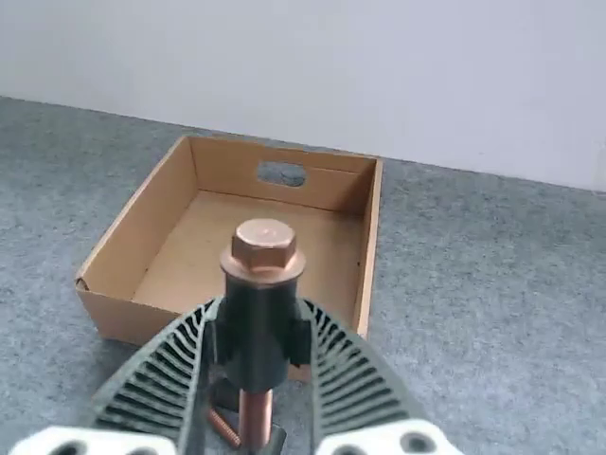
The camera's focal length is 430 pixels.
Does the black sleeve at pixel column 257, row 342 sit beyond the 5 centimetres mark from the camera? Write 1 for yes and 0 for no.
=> 1
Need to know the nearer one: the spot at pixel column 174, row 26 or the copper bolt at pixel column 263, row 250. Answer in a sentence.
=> The copper bolt at pixel column 263, row 250 is closer.
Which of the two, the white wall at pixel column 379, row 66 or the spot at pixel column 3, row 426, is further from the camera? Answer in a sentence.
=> The white wall at pixel column 379, row 66 is further away.
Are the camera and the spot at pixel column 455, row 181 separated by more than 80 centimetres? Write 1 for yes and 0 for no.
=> 0
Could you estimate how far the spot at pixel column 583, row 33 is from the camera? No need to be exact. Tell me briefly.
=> 39 centimetres or so.
